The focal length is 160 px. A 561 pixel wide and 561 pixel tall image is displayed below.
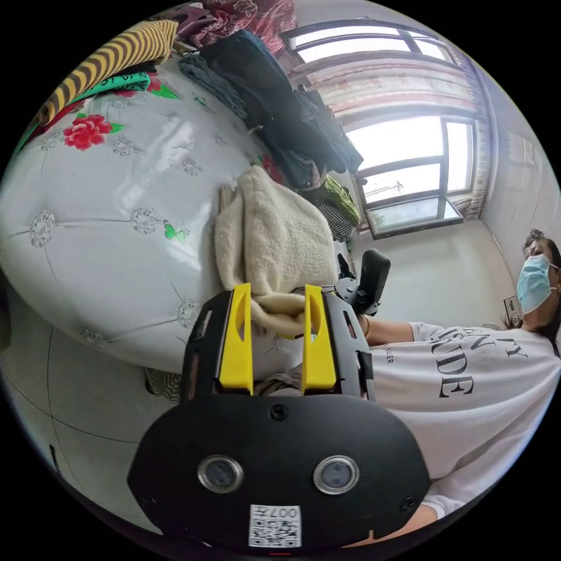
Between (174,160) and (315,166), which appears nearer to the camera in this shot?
(174,160)

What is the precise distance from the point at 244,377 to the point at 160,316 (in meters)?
0.148

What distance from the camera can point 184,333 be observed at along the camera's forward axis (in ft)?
0.568

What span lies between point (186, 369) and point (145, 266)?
146 millimetres

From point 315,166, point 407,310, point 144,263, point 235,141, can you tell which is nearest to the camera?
point 144,263

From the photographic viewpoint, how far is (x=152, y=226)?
15.4cm

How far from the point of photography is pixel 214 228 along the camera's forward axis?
0.249 m

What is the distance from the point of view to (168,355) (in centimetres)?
15.6

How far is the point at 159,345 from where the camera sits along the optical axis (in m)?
0.148

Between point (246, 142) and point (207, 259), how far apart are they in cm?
43.5

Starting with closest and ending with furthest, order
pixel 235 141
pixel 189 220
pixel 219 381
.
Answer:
pixel 219 381 < pixel 189 220 < pixel 235 141

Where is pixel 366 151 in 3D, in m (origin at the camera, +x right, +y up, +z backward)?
(1.145, 1.821, -1.620)

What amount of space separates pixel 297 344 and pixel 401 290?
2261 mm

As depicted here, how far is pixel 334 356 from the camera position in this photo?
0.072 m

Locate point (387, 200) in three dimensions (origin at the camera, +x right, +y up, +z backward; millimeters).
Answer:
(1651, 1338, -2070)

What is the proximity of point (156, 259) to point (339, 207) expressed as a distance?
2.584 feet

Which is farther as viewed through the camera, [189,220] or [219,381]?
[189,220]

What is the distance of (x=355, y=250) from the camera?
8.394ft

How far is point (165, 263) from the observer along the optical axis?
0.544ft

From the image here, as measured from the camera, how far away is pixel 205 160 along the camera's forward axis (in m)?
0.246

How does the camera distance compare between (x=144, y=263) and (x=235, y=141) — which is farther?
(x=235, y=141)

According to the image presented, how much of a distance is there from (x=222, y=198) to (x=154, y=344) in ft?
0.856

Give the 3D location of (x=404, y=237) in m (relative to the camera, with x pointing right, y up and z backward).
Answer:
(1.894, 0.745, -2.090)
